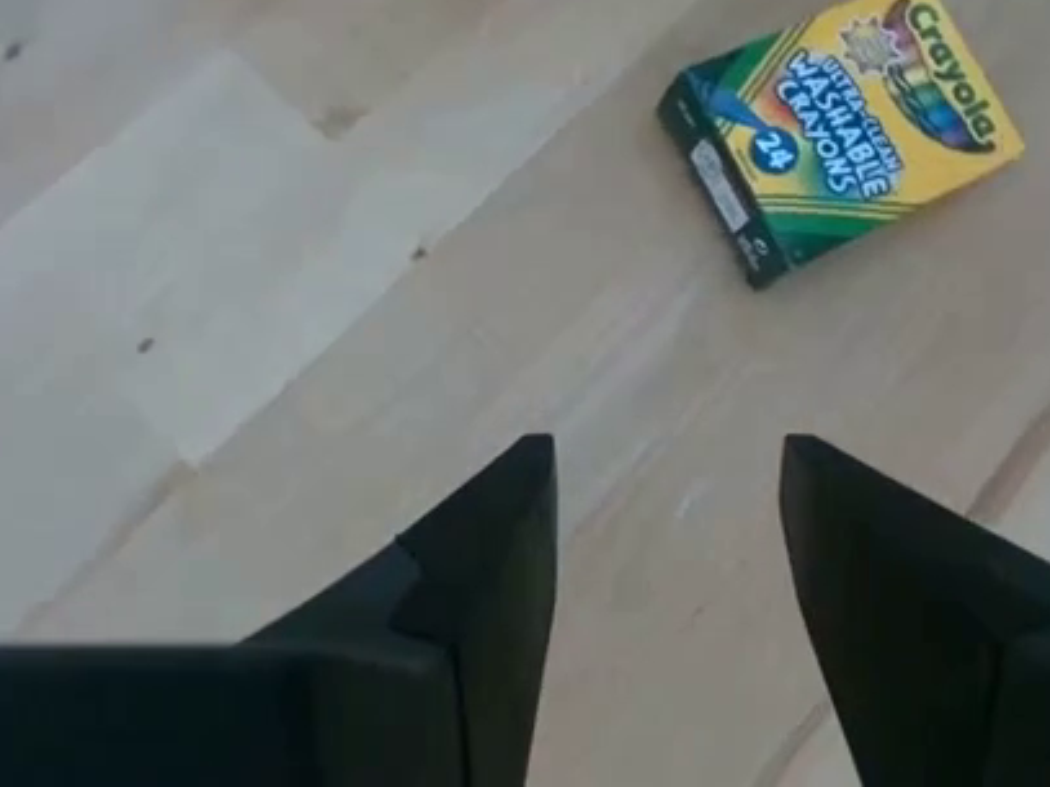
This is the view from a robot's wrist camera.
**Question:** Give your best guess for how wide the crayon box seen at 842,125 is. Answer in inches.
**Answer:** 2.7 in.

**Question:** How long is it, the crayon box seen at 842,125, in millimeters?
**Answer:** 102 mm.

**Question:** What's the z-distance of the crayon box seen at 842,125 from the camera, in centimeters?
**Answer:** 26.5 cm.

